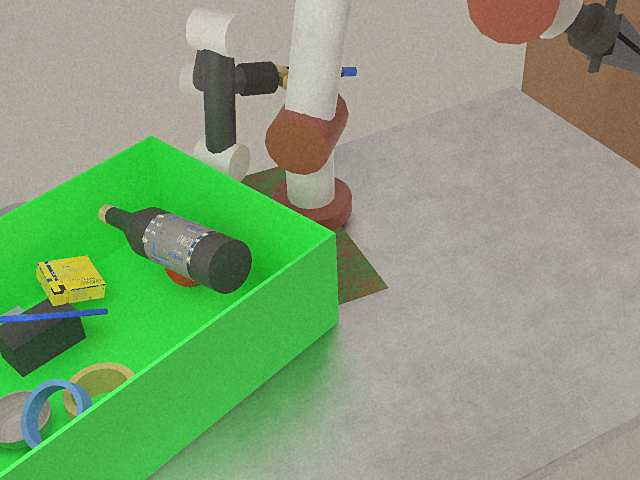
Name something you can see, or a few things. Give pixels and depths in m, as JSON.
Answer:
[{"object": "bowl", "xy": [12, 419], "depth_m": 1.188}, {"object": "box", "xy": [70, 280], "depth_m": 1.297}]

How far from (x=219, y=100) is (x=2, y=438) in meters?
0.578

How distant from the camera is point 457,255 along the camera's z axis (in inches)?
56.42

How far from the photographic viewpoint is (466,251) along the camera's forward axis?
4.724ft

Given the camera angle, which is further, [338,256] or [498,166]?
[498,166]

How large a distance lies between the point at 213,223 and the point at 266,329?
0.299 metres

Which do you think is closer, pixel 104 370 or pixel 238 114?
pixel 104 370

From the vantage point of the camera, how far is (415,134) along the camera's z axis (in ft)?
5.641

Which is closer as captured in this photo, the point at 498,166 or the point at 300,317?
the point at 300,317

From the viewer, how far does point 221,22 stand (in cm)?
128.8

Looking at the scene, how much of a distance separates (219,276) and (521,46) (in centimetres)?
307.5

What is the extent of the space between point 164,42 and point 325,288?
309.8 cm

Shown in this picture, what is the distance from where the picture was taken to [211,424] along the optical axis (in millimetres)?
1178

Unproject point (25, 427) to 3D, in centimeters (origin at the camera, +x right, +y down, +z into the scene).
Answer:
(-37.2, 23.7, 111.2)

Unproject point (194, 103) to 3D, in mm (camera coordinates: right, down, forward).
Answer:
(-520, -566, 3652)

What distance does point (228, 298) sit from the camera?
1.368 metres

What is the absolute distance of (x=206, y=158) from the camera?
141.2cm

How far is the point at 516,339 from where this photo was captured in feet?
4.206
